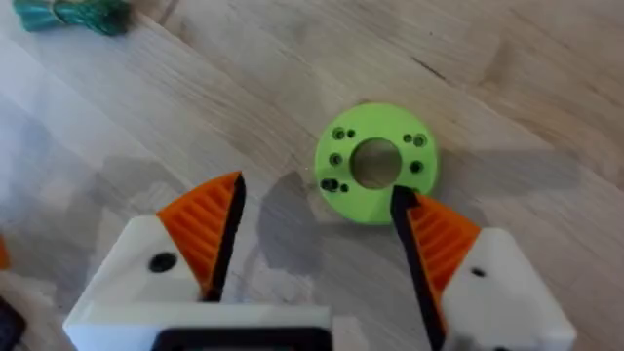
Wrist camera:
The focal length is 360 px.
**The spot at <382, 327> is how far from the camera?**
0.271 m.

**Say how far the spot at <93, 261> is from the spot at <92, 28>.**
0.202 m.

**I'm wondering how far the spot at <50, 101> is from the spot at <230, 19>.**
0.184 m.

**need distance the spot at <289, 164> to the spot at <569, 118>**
0.206 m.

